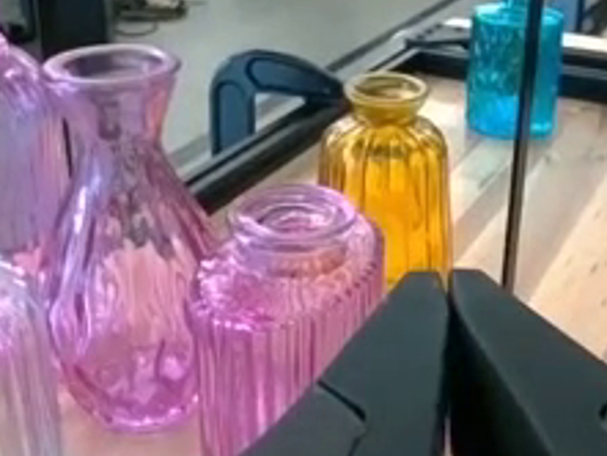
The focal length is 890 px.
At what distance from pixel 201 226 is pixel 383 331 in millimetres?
187

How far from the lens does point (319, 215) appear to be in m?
0.238

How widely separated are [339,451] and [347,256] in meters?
0.171

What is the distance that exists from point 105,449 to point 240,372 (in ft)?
0.248

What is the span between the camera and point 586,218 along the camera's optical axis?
1.639ft

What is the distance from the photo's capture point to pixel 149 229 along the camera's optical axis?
0.843ft

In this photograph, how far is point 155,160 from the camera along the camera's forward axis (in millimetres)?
258

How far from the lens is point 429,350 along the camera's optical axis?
0.081 m

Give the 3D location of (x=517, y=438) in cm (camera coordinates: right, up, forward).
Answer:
(1.8, -1.7, 7.3)

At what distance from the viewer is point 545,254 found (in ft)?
1.527

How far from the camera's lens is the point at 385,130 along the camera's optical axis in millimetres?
368

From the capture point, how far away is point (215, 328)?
219mm

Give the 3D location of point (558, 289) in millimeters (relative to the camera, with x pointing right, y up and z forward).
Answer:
(126, -30, 434)

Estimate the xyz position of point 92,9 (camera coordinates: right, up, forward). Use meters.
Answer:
(-0.829, 0.867, 3.533)

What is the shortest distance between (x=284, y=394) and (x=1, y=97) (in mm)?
134

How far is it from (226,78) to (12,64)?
1.169 ft

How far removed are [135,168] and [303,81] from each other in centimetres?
37.7

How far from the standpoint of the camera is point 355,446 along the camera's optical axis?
6.5 centimetres
